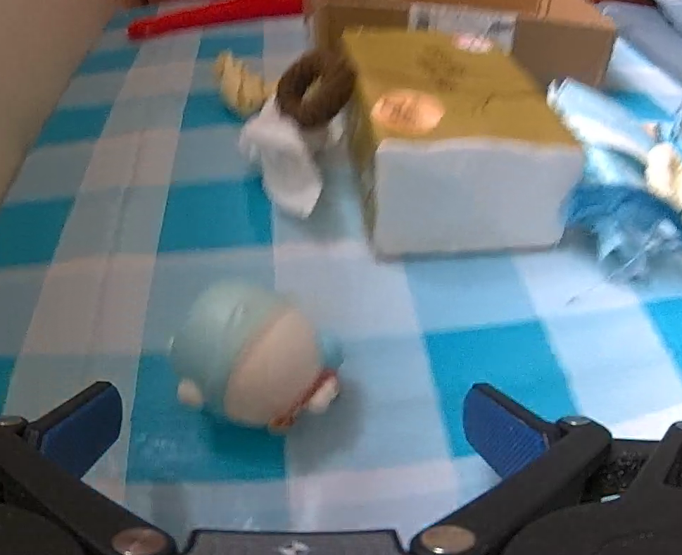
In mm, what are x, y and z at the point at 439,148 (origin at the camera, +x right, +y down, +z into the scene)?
(39, -50, 199)

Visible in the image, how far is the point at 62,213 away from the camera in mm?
259

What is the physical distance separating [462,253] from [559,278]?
0.048m

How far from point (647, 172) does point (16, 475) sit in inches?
12.50

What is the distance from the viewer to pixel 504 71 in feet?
0.822

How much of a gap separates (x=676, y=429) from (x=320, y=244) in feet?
0.601

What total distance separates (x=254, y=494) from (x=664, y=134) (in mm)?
384

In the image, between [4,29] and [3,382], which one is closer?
[3,382]

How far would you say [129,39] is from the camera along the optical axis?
437 millimetres

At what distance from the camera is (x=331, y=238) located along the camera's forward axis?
0.249 meters

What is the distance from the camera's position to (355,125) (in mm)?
255

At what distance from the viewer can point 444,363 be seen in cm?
20.0

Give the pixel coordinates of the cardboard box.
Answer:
(532, 9)

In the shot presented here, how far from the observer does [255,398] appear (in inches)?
6.12

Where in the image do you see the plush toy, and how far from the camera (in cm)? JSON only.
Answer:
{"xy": [257, 365], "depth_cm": 15.3}

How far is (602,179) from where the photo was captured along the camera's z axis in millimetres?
235

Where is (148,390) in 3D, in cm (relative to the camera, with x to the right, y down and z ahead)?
(-7.3, 4.3, 18.7)

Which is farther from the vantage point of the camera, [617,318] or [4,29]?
[4,29]
